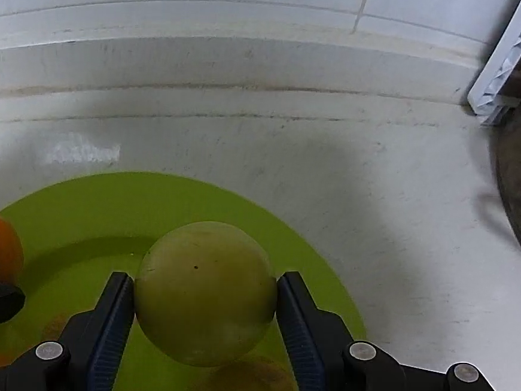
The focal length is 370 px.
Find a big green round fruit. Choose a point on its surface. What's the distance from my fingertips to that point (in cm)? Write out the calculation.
Where the fingertips would meet: at (208, 281), depth: about 12.9 cm
Big green round fruit: at (204, 288), depth: about 10.3 cm
Ahead = object depth - fingertip depth = 10.3 - 12.9 = -2.6 cm
Right of the fingertips: about -0.1 cm
Down from the fingertips: about -0.5 cm
Straight-line distance = sqrt(ahead^2 + right^2 + down^2) = sqrt((-2.6)^2 + (-0.1)^2 + (-0.5)^2) = 2.6 cm
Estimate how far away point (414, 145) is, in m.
0.25
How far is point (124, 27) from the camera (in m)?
0.23
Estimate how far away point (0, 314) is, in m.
0.11
